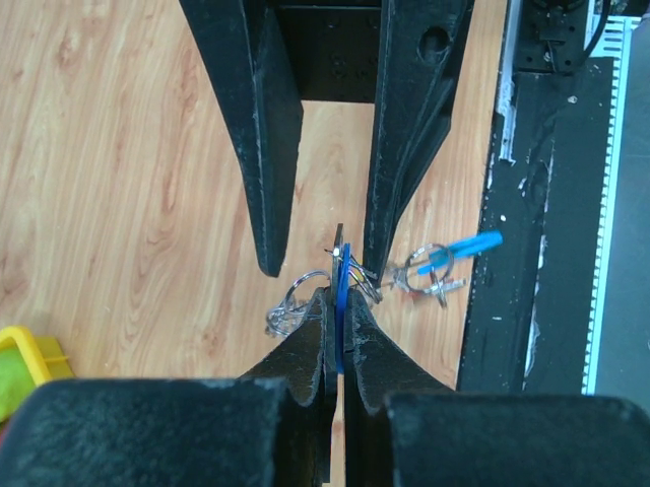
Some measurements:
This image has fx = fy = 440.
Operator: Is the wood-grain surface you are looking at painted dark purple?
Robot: No, the wood-grain surface is a light tan colour.
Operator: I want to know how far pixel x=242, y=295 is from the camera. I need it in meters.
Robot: 0.502 m
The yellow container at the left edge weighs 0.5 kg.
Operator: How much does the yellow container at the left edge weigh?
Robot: The yellow container weighs 0.5 kg.
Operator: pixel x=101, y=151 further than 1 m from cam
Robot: No
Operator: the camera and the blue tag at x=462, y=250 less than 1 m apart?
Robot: Yes
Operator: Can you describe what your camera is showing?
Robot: Your black gripper jaws are closed around a thin blue item near some silver metal rings on a light wood-grain surface, with another pair of black fingers reaching in from the top and part of a yellow container at the left edge.
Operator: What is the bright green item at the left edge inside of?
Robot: The green item is inside a yellow container.
